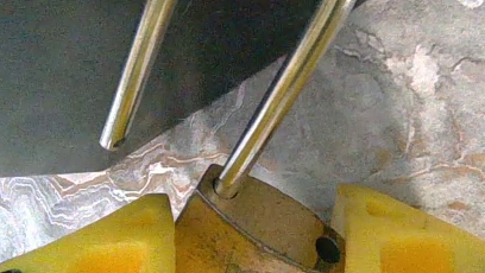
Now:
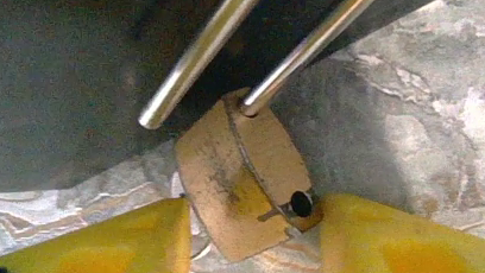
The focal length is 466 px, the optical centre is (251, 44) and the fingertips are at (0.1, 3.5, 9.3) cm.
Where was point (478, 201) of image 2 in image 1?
[423, 151]
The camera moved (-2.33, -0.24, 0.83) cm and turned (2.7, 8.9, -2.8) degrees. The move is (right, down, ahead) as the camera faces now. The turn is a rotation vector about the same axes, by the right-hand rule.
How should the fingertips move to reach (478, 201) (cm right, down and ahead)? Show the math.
Match in image 1: (423, 151)
Lens distortion: small
Without the rotation = (423, 151) rotated by (-2.7, -8.9, 2.8) degrees = (340, 176)
Disparity in x = 340 - 478 = -138 px
Pixels from centre = 340 - 251 = 89 px
Depth = (focal length * move right - pixels from centre * move ahead) / disparity = (466 * (-2.33) - 89 * 0.83) / (-138) = (-1085.78 - 73.87) / (-138) = -1159.65 / (-138) = 8.4 cm
Right of the camera = (x - centre x) * depth / focal length = (478 - 251) * 8.4 / 466 = 4.1 cm
Down from the camera = (y - centre y) * depth / focal length = (201 - 44) * 8.4 / 466 = 2.8 cm
Offset = (right, down, depth) - fingertips = (4.1, 2.8, 8.4) - (0.1, 3.5, 9.3) = (4.0, -0.7, -0.9) cm
Would closing now pinch that exact spot? maybe
